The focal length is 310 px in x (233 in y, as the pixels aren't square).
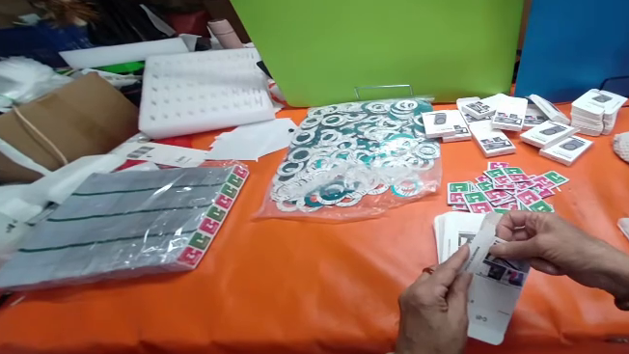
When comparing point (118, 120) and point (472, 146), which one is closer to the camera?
point (472, 146)

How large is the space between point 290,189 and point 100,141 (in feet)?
1.713

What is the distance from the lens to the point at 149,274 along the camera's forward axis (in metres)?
0.601

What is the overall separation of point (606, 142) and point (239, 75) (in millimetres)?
964

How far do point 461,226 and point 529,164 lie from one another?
0.239 metres

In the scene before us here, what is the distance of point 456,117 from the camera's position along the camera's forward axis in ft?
2.061

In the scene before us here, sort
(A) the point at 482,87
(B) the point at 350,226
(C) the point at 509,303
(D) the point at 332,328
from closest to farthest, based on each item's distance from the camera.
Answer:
(C) the point at 509,303 → (D) the point at 332,328 → (B) the point at 350,226 → (A) the point at 482,87

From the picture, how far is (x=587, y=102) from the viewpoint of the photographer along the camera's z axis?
491 mm

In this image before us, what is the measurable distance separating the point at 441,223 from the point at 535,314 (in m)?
0.174

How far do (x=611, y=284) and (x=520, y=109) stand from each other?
50.8 centimetres

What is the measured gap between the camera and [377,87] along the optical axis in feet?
2.446

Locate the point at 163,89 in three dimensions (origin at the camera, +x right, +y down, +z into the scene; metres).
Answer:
(-0.382, -0.312, 0.933)

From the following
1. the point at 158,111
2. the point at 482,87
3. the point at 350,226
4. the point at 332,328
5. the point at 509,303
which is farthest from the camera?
the point at 158,111

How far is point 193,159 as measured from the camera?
837 millimetres

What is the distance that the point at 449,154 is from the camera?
58.5cm

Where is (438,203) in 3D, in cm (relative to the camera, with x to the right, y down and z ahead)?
(20.9, 6.6, 51.4)

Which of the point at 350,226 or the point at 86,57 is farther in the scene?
the point at 86,57

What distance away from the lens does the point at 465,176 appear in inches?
21.07

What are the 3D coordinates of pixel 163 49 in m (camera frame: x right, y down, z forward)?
(-0.434, -0.502, 1.014)

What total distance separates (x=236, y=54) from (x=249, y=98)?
9.16 inches

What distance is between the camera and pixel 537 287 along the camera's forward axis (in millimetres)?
379

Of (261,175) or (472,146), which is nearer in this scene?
(472,146)

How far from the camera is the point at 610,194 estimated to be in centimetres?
41.4
